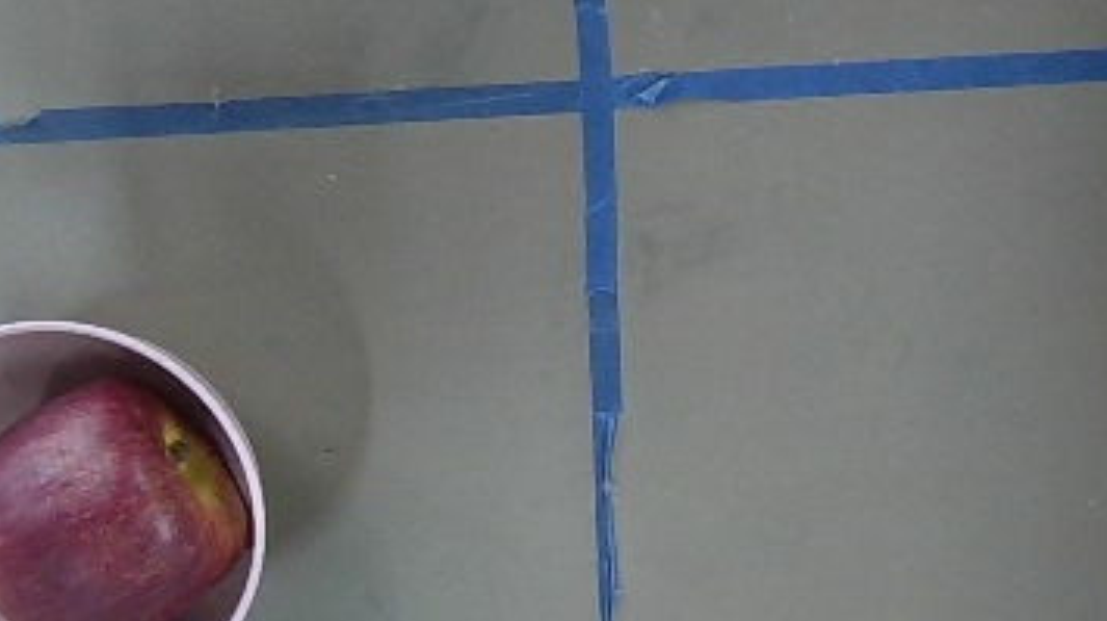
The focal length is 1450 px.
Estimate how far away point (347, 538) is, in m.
0.478
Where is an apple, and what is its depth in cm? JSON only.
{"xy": [98, 513], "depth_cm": 41.6}
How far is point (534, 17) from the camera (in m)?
0.444
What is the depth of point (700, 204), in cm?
45.5
